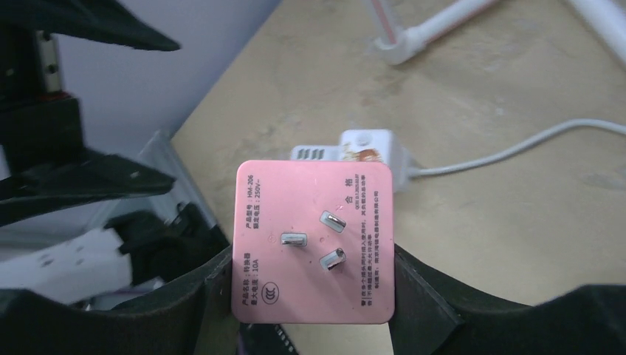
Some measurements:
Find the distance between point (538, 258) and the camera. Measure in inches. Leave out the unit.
12.4

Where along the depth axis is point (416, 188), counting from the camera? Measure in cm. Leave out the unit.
38.6

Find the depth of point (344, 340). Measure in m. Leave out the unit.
0.384

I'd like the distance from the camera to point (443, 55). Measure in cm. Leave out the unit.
40.6

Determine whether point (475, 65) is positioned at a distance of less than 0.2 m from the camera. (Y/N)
N

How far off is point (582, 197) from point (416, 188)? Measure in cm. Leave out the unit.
16.0

